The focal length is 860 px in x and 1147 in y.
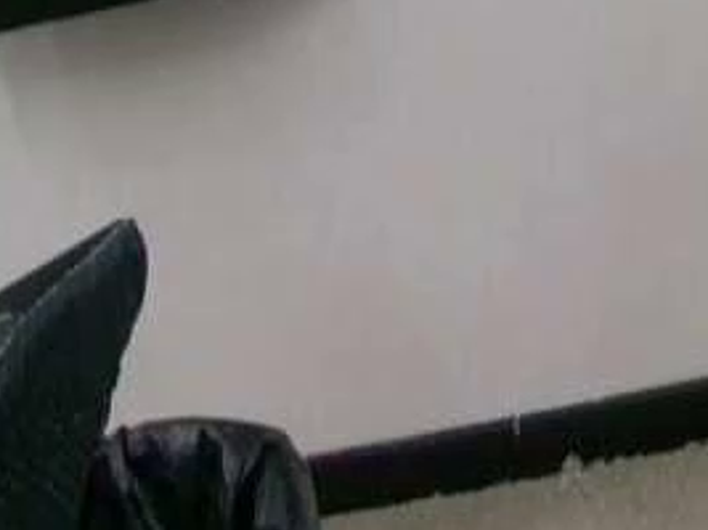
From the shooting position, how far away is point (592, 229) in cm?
71.4

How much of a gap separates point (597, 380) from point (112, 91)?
0.457 m

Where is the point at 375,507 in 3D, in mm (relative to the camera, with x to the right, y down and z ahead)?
(21, 174, 831)

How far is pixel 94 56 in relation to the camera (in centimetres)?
71.9

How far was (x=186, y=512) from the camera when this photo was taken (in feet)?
1.511

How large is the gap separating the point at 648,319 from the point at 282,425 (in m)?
0.340

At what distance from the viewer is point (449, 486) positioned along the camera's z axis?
32.09 inches

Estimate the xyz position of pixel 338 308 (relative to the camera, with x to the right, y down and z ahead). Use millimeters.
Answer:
(-14, 29, 768)

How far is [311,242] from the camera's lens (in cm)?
75.0

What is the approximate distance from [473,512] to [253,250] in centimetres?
26.9

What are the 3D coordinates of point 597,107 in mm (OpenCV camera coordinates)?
(196, -95, 679)

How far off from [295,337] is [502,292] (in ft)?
0.614

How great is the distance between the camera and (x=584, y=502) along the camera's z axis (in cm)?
76.7

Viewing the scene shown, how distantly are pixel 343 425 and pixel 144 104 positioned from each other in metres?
0.278

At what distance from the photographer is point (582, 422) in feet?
2.546

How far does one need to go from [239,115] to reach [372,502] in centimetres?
30.6

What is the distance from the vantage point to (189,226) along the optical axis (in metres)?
0.760

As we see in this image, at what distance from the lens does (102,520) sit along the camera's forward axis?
0.479m
